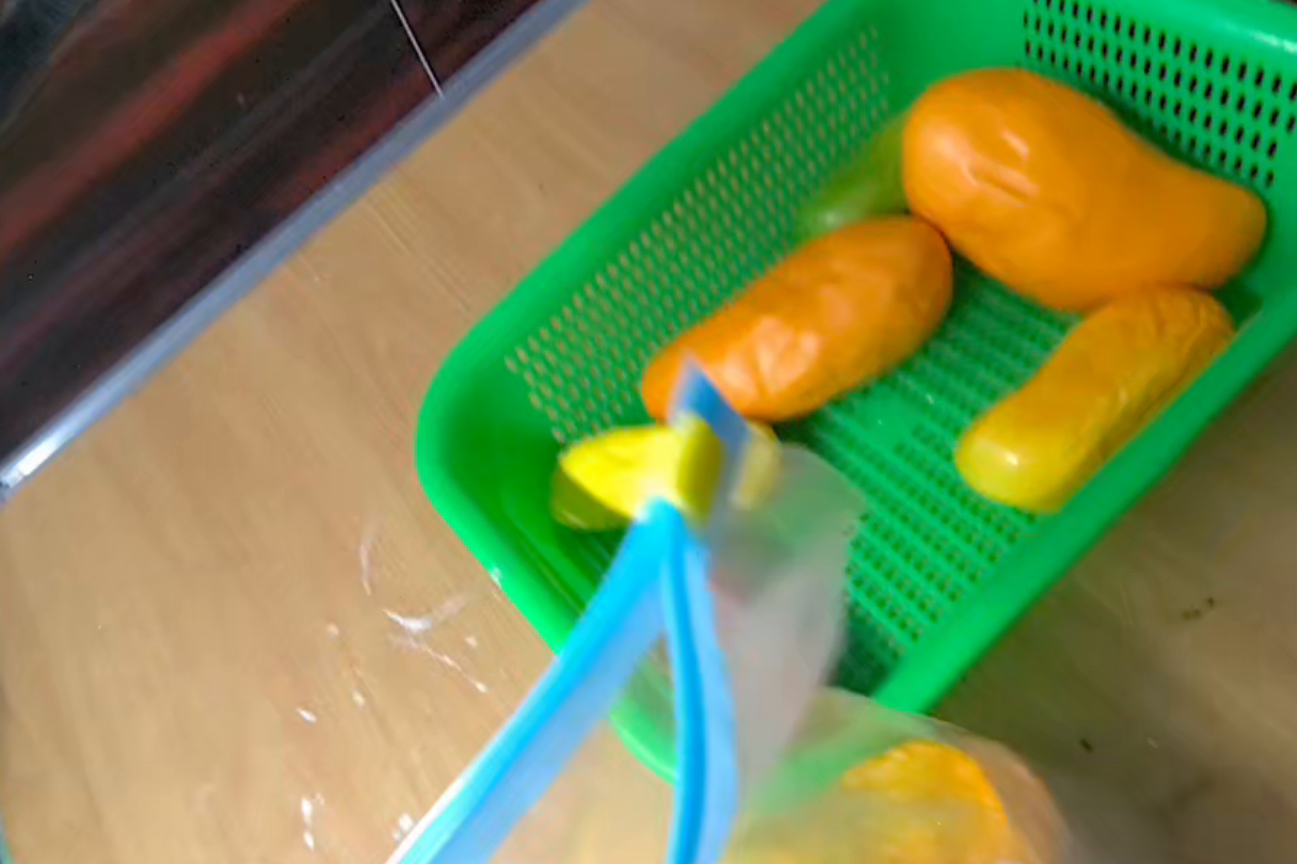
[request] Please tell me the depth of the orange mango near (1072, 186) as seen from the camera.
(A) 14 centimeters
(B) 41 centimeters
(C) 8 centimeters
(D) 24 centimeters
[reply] (B) 41 centimeters
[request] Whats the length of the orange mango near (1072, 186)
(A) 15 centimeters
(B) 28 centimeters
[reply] (A) 15 centimeters
